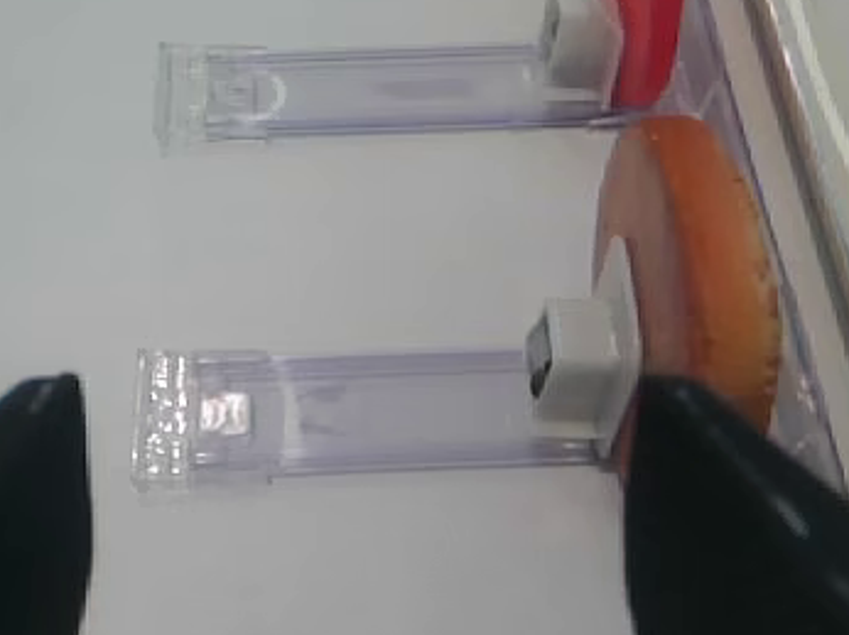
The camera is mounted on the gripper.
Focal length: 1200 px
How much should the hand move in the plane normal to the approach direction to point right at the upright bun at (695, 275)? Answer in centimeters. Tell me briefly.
You'd move 7.3 centimeters right and 4.8 centimeters down.
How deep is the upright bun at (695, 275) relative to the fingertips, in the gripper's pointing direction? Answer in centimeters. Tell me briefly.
Roughly 12.2 centimeters.
